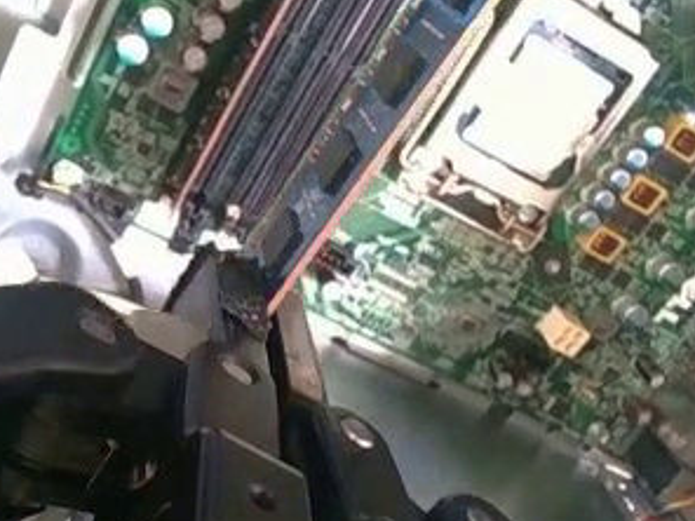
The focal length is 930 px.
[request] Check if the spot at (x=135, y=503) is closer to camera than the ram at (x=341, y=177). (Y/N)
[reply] Y
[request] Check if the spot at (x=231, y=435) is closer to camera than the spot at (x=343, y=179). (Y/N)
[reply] Y
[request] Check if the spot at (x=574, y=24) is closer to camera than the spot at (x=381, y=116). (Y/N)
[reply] N
